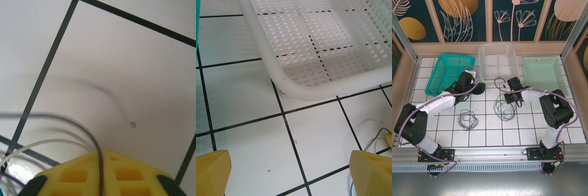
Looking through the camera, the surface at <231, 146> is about 20.4 centimetres away.
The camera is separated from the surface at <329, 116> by 25.7 centimetres.
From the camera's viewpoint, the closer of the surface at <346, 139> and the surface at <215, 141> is the surface at <215, 141>.
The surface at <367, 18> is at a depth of 32.2 centimetres.
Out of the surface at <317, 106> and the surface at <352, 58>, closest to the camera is the surface at <317, 106>.
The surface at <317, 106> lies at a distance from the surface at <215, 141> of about 15.4 centimetres.
